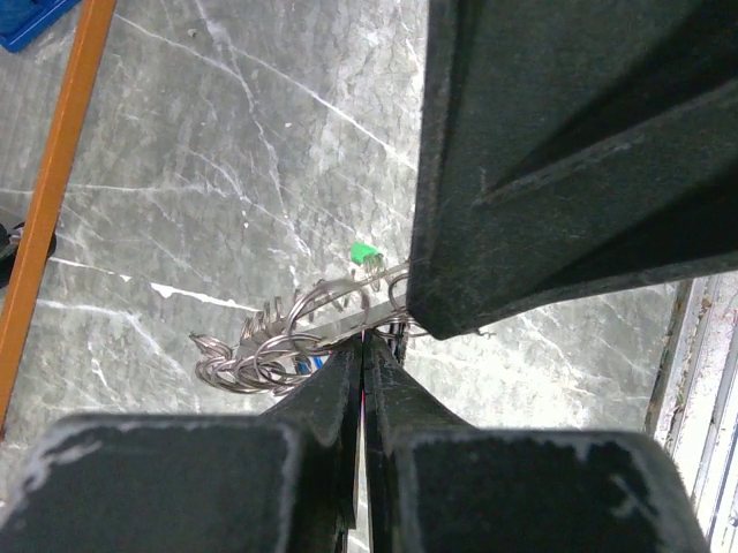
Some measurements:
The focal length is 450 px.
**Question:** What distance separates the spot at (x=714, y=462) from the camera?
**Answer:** The camera is 36.0 cm from the spot at (x=714, y=462).

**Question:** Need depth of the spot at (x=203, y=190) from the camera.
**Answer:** It's roughly 39.2 cm from the lens.

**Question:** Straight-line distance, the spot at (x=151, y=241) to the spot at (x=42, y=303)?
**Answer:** It's about 11.5 cm.

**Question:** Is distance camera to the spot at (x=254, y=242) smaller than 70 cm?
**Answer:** Yes.

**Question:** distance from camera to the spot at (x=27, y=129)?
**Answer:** The depth is 40.2 cm.

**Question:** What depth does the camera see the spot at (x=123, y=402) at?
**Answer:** It's roughly 39.2 cm from the lens.

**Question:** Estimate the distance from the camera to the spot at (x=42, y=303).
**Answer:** Maybe 39.9 cm.

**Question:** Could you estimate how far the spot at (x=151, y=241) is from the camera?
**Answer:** Looks like 39.4 cm.

